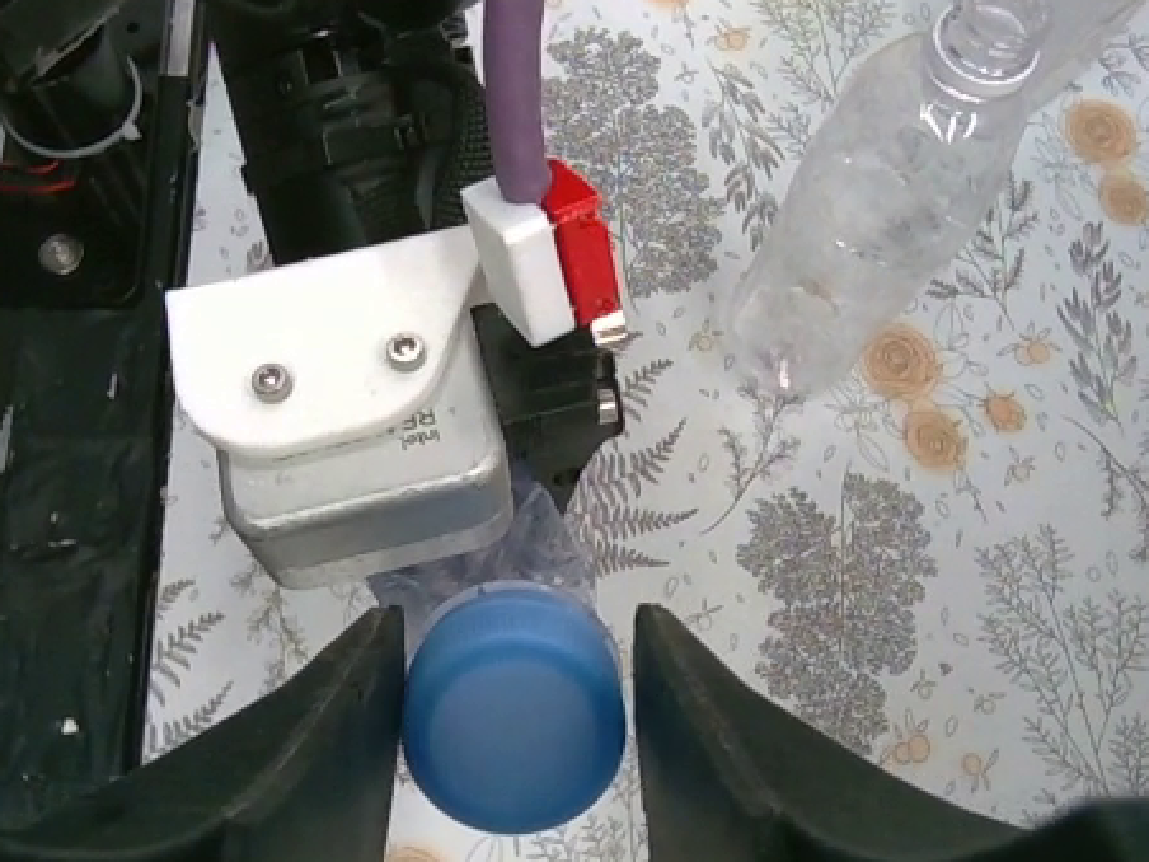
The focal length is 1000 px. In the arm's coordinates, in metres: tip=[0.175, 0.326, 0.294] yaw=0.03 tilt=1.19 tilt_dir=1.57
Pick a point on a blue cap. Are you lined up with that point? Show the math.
Blue cap: pixel (512, 718)
Spot straight below the gripper: (517, 630)
Offset right in the picture ≈ -0.001 m
Offset up in the picture ≈ -0.014 m
Picture right, in the arm's axes = (cos(yaw), sin(yaw)) = (cos(0.03), sin(0.03)) = (1.000, 0.030)
Picture up, in the arm's axes = (-sin(yaw), cos(yaw)) = (-0.030, 1.000)
Move = offset right * picture right + offset up * picture up = -0.001 * (1.000, 0.030) + (-0.014) * (-0.030, 1.000) = (-0.001, -0.014) m
Target = tip + move = (0.175, 0.326) + (-0.001, -0.014) = (0.174, 0.312) m
Length of the move = sqrt((-0.001)^2 + (-0.014)^2) = 0.014 m
Lined up (within 0.02 m)? 0.014 < 0.02, so yes
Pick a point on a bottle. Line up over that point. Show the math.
Bottle: pixel (901, 174)
Spot straight below the gripper: (517, 630)
Offset right in the picture ≈ 0.129 m
Offset up in the picture ≈ 0.172 m
Picture right, in the arm's axes = (cos(yaw), sin(yaw)) = (cos(0.03), sin(0.03)) = (1.000, 0.030)
Picture up, in the arm's axes = (-sin(yaw), cos(yaw)) = (-0.030, 1.000)
Move = offset right * picture right + offset up * picture up = 0.129 * (1.000, 0.030) + 0.172 * (-0.030, 1.000) = (0.124, 0.176) m
Target = tip + move = (0.175, 0.326) + (0.124, 0.176) = (0.299, 0.502) m
Length of the move = sqrt(0.124^2 + 0.176^2) = 0.215 m
Already lined up (within 0.02 m)? 0.215 >= 0.02, so no
